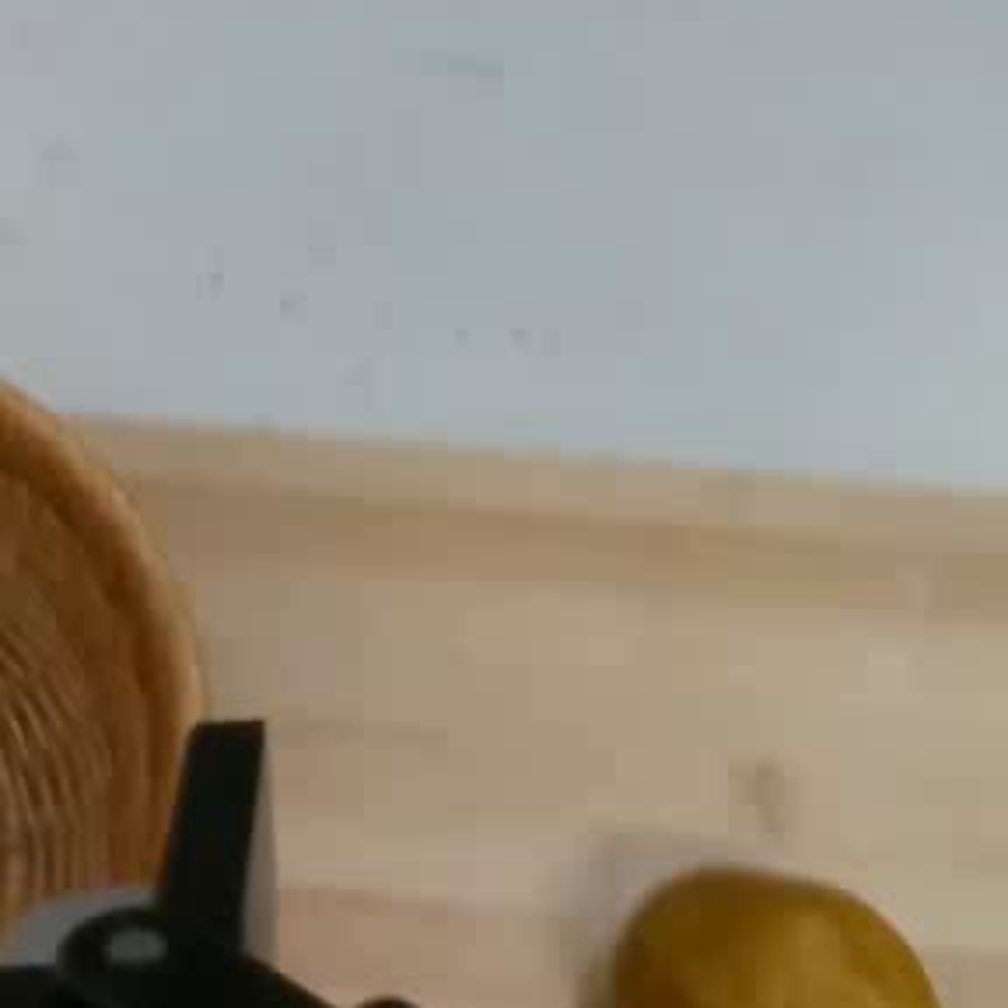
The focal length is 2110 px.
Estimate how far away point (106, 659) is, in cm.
50.9
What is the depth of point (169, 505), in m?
0.586
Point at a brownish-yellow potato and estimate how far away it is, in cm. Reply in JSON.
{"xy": [768, 992], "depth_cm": 45.4}
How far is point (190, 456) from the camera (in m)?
0.597
